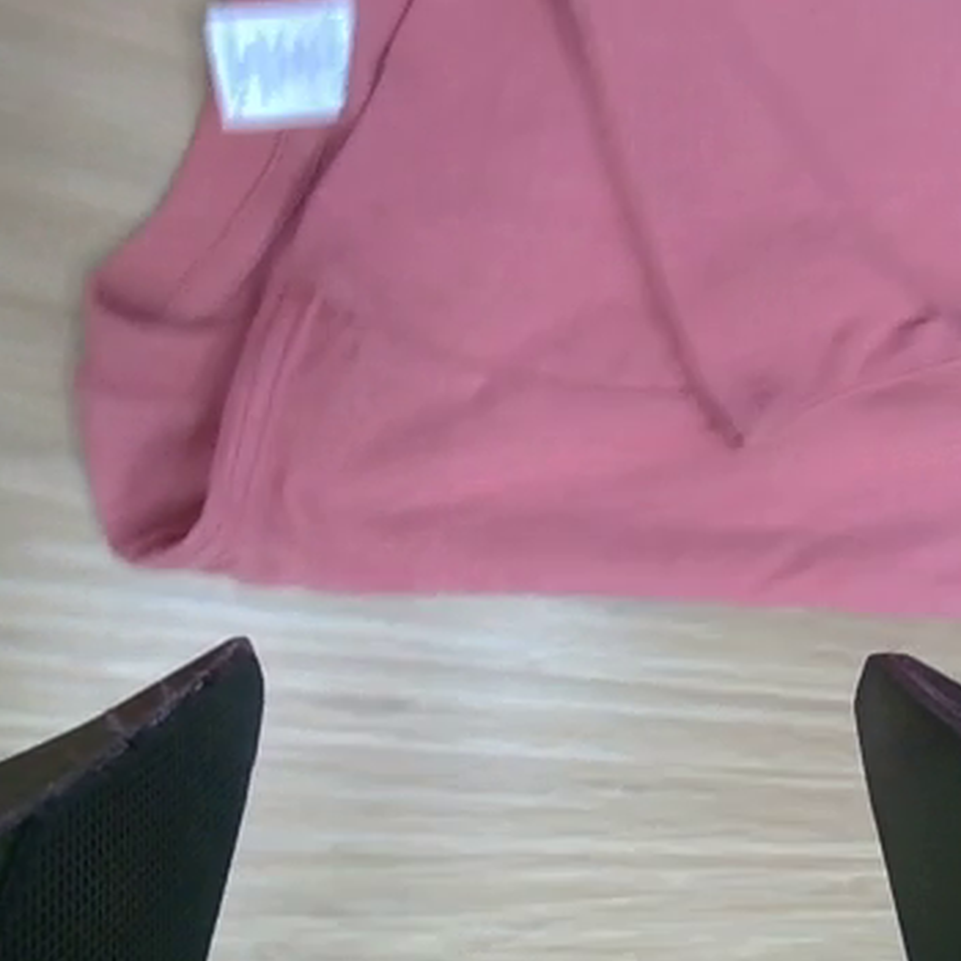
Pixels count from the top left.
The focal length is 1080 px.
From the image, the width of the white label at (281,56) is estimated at 3.3 cm.
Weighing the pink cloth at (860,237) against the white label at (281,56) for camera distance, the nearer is the white label.
